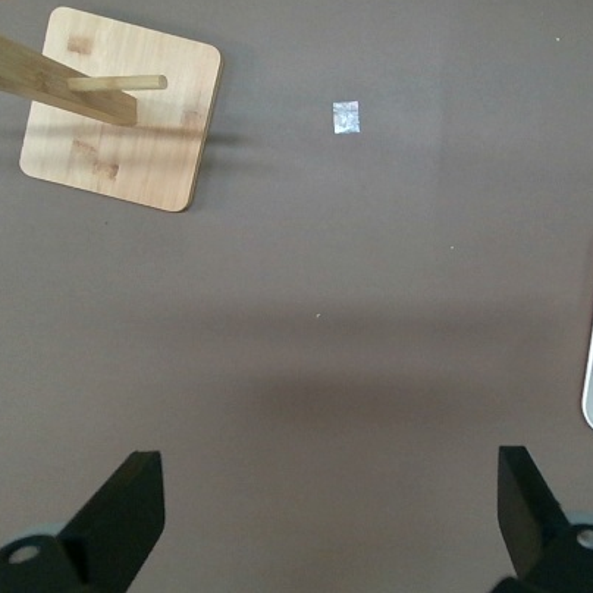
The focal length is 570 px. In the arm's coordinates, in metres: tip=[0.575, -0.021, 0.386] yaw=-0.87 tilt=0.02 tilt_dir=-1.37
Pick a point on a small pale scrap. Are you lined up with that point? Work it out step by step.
Small pale scrap: pixel (344, 109)
Going straight down, the gripper lands at: (353, 271)
Gap right in the picture ≈ -0.005 m
Gap up in the picture ≈ 0.156 m
Picture right, in the arm's axes = (cos(yaw), sin(yaw)) = (cos(-0.87), sin(-0.87)) = (0.645, -0.764)
Picture up, in the arm's axes = (-sin(yaw), cos(yaw)) = (0.764, 0.645)
Move = gap right × picture right + gap up × picture up = -0.005 × (0.645, -0.764) + 0.156 × (0.764, 0.645) = (0.116, 0.104) m
Target = tip + move = (0.575, -0.021) + (0.116, 0.104) = (0.691, 0.083) m
Distance to move = √(0.116² + 0.104²) = 0.156 m
Lined up (within 0.02 m)? 0.156 ≥ 0.02, so no
